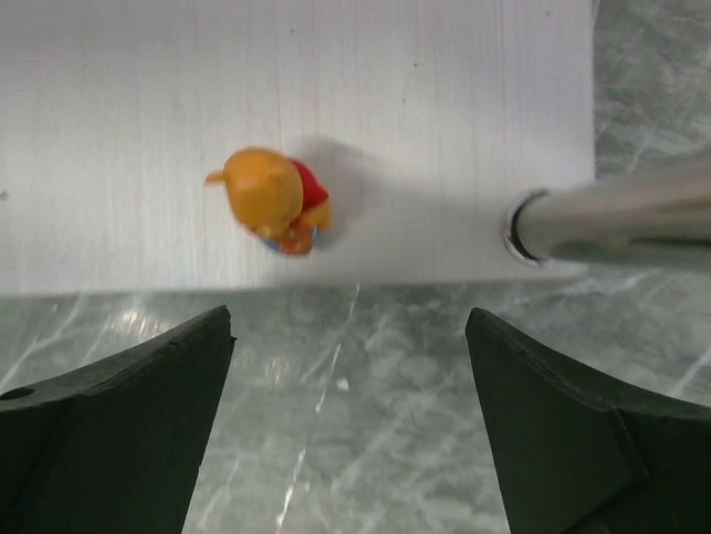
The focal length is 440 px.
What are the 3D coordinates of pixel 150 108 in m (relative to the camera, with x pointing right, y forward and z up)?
(-0.083, 0.170, 0.061)

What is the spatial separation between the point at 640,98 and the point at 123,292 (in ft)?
0.88

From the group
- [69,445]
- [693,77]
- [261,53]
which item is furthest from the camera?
[693,77]

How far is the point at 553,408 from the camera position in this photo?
82 millimetres

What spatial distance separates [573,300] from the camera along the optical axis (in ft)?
0.77

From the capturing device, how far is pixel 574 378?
3.36 inches

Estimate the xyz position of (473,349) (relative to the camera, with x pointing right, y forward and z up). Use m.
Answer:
(0.036, 0.143, -0.028)

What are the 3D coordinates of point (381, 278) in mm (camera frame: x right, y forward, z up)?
(7, 171, -5)

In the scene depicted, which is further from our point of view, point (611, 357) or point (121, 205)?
point (611, 357)

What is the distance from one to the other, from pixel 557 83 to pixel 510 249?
0.218 feet

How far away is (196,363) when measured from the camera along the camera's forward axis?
118 mm

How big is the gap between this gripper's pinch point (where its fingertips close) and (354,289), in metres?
0.09

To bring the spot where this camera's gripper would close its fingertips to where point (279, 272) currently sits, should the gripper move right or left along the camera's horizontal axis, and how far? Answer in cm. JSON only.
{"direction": "left", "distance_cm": 2.8}

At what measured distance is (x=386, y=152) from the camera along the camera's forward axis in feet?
0.56

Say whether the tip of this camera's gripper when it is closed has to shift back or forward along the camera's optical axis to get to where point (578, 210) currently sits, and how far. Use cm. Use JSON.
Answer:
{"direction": "back", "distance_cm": 2.4}

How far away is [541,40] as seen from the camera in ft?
0.55

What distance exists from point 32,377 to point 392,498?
21.1 centimetres

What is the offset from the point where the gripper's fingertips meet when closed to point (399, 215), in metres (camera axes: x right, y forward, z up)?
(0.019, 0.021, 0.038)

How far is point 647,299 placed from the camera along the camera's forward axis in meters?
0.23

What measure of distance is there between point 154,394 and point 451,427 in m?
0.18

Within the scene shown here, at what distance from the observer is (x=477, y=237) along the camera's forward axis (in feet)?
0.56

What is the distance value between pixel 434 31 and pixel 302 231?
9.4cm

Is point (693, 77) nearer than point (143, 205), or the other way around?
point (143, 205)

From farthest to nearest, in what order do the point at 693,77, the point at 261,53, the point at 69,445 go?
the point at 693,77 → the point at 261,53 → the point at 69,445

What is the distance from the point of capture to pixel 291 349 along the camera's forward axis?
9.38 inches

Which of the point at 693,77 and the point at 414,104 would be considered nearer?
the point at 414,104

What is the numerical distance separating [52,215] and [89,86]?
0.173 feet
